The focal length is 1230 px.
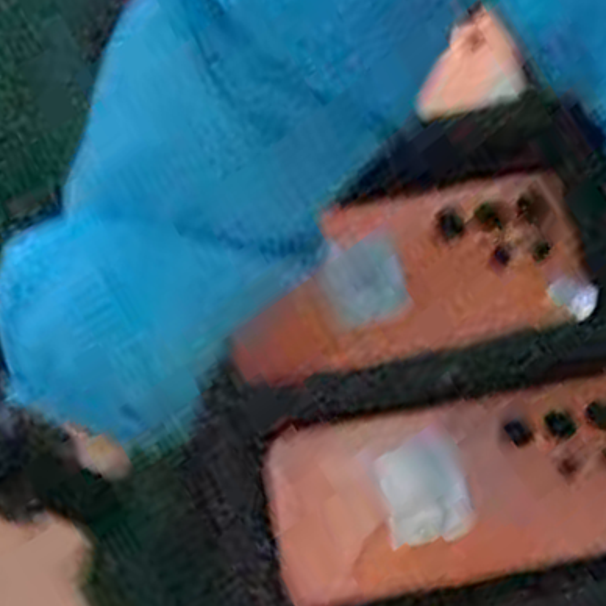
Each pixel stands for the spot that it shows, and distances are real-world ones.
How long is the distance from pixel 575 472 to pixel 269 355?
5.91 inches

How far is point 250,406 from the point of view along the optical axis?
56.4cm

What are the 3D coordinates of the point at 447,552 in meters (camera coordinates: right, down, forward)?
(0.064, 0.110, 0.538)

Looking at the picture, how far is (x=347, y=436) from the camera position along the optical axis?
1.828 feet

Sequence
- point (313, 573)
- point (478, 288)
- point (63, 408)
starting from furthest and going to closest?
point (478, 288), point (313, 573), point (63, 408)

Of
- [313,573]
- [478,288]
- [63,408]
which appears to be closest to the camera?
[63,408]

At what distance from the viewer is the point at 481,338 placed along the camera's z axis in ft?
1.902

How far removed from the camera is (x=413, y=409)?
56.1 cm

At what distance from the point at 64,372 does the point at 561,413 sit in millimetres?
231

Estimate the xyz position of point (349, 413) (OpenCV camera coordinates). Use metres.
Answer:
(0.021, 0.051, 0.567)

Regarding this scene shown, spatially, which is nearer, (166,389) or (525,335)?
(166,389)

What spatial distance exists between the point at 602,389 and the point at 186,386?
0.656 feet

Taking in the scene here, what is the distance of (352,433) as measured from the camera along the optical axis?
557 mm

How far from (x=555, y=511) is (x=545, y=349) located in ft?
0.251

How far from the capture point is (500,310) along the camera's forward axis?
22.92 inches

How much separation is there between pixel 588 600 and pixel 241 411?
0.578 ft

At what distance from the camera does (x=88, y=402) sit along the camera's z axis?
45.0 cm

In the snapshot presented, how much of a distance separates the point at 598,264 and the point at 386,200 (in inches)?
4.17

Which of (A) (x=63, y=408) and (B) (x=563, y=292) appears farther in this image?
(B) (x=563, y=292)

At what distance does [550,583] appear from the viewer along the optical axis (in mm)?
533

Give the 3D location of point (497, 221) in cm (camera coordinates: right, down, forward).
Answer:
(9.4, -3.9, 59.2)

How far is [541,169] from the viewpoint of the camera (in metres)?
0.593

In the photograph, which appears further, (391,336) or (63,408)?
(391,336)
